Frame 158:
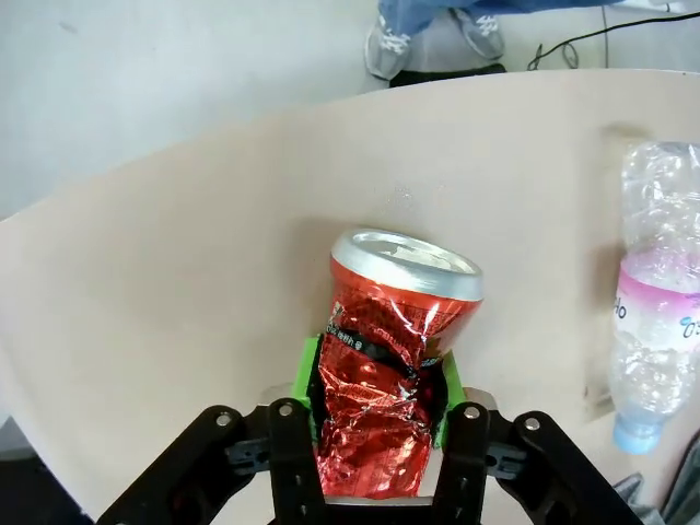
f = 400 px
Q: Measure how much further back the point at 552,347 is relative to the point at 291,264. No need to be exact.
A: 3cm.
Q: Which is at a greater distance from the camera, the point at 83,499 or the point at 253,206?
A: The point at 83,499.
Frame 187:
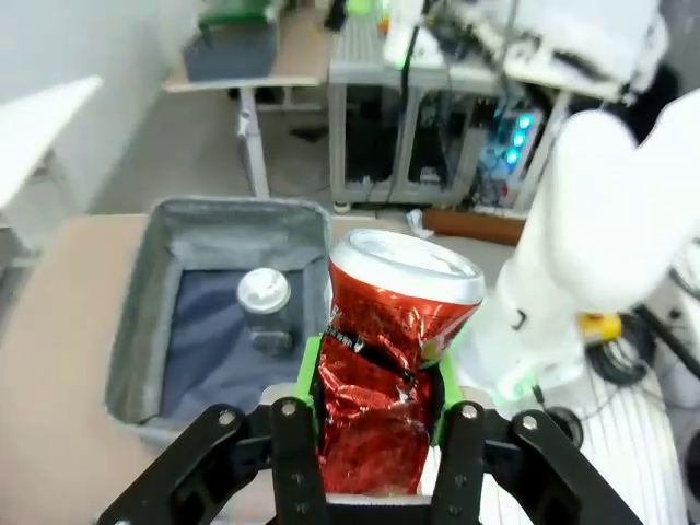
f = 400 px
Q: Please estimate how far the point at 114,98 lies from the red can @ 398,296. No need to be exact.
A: 260cm.
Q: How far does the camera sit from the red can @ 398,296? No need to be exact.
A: 12cm.
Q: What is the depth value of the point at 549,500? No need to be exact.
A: 8cm.
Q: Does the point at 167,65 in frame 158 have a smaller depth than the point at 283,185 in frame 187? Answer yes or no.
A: Yes.
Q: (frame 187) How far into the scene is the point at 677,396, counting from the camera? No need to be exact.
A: 54cm.
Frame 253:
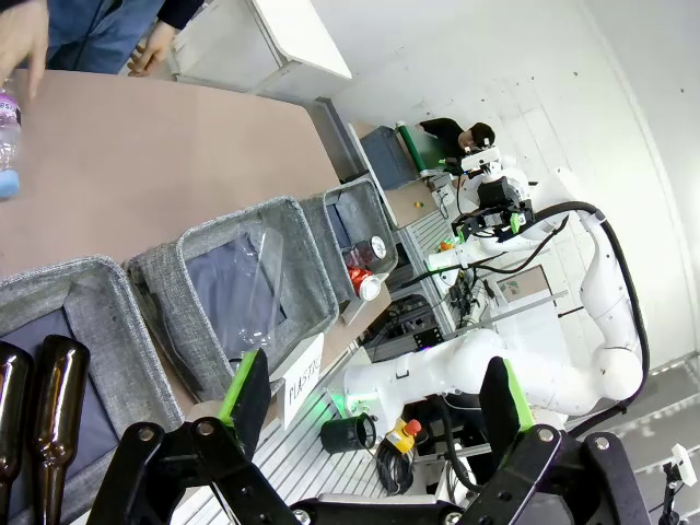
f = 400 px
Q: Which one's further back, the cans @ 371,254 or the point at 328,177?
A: The point at 328,177.
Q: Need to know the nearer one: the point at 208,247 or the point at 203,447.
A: The point at 203,447.
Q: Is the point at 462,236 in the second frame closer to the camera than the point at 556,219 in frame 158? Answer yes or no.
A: No.
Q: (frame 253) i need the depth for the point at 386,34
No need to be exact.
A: 287cm.
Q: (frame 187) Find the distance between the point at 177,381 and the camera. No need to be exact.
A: 42cm.
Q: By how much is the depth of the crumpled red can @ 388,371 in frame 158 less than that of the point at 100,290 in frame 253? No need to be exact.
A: 23cm.
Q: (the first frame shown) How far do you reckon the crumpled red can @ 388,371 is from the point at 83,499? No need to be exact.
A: 22cm.
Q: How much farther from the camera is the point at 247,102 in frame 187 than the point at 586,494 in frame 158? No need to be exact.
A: 125cm.
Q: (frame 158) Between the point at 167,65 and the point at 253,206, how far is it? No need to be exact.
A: 92cm.
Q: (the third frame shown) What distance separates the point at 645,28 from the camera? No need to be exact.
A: 225cm.
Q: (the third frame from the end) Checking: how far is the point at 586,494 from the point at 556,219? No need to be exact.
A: 12cm.
